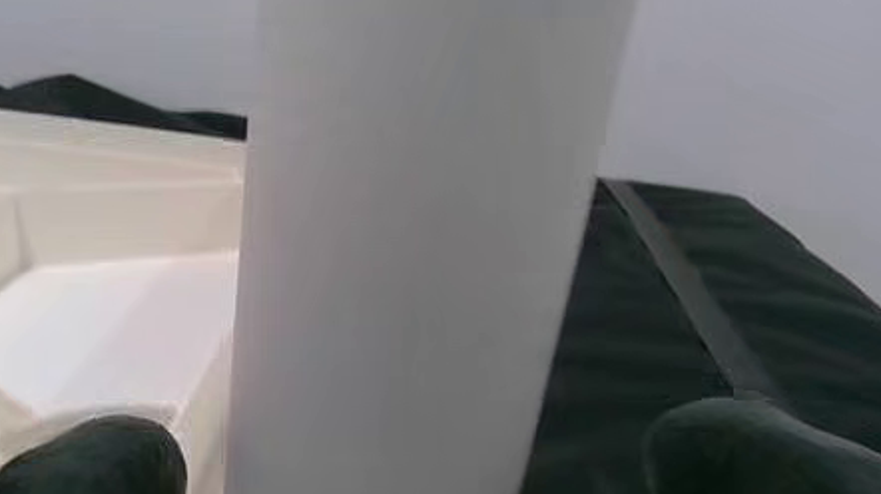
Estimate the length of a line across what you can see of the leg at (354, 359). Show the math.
Real size ≈ 3.5 cm
Opposite edges: (234, 344), (545, 383)
Size in the image = √((545 − 234)² + (383 − 344)²) = 313 px
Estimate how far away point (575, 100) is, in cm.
7.3
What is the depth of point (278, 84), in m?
0.074
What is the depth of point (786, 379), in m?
0.308
